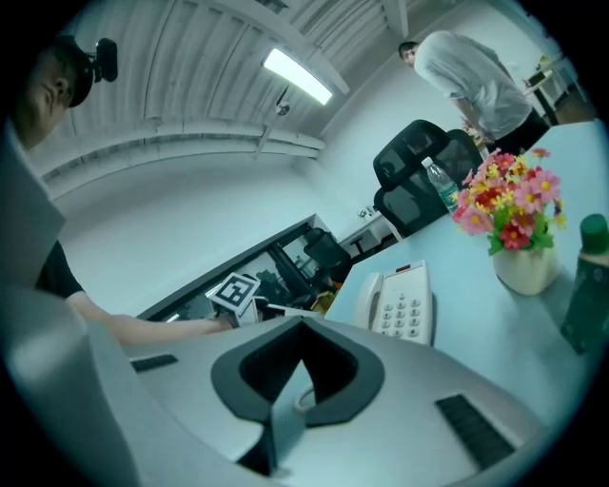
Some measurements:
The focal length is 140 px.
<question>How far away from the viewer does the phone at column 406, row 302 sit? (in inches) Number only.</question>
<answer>8.7</answer>
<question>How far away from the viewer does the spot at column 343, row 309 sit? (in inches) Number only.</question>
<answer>18.0</answer>
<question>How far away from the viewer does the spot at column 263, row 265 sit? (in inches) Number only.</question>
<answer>75.6</answer>
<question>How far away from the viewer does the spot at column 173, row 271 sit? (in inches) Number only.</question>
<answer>38.7</answer>
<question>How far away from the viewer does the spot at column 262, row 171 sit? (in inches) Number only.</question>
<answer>88.2</answer>
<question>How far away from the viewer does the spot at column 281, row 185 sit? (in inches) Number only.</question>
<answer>92.1</answer>
